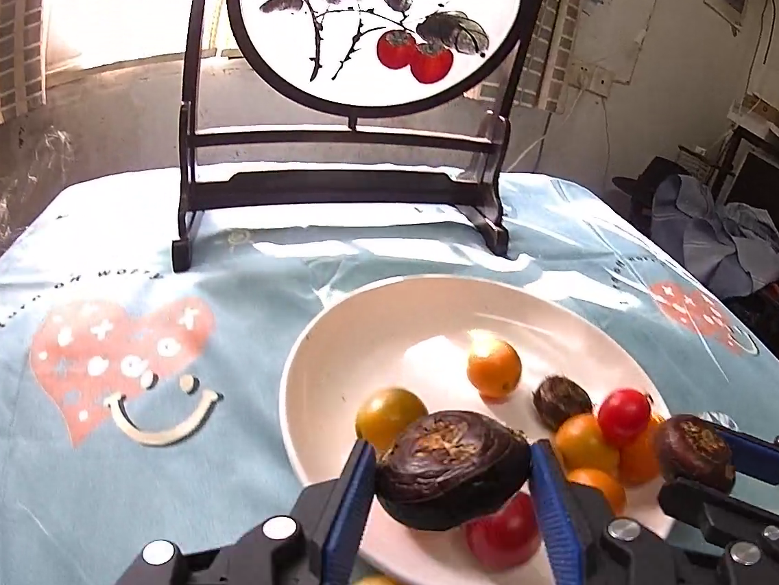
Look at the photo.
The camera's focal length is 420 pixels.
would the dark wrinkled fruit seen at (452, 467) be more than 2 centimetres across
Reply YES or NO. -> YES
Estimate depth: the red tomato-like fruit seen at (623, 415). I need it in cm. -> approximately 21.8 centimetres
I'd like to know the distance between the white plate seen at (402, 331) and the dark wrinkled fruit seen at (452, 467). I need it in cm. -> approximately 21.2 centimetres
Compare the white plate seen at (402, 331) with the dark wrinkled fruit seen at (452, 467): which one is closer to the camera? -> the dark wrinkled fruit
